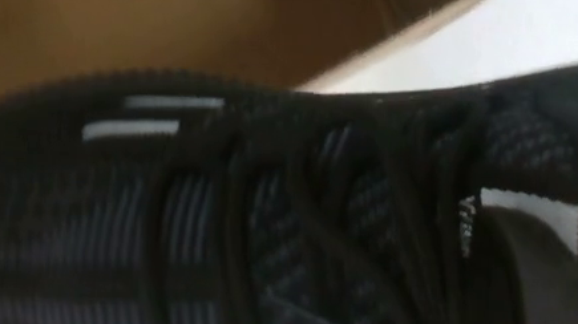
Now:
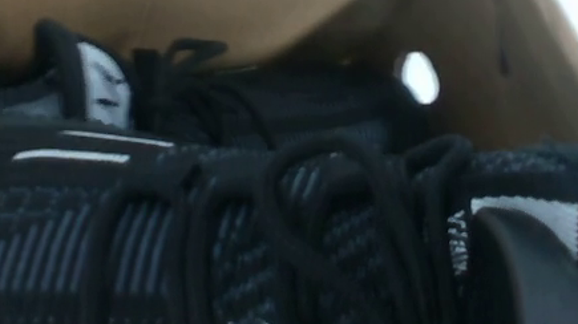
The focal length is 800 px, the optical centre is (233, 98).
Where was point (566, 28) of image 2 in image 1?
out of view
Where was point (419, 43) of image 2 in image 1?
out of view
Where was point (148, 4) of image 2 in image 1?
out of view
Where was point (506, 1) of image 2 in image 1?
out of view
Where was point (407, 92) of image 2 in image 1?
out of view
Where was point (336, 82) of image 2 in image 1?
out of view
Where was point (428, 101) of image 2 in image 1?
out of view
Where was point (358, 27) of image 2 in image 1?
out of view
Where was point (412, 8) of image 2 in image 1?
out of view
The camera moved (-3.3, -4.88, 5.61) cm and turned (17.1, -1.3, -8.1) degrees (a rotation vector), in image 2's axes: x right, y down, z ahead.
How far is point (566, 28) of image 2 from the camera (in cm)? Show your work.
Same point in image 1: out of view, so can't triangulate
Depth by eye ≈ 28.7 cm
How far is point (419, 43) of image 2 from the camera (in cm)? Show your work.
Same point in image 1: out of view, so can't triangulate
Depth by eye ≈ 36.2 cm
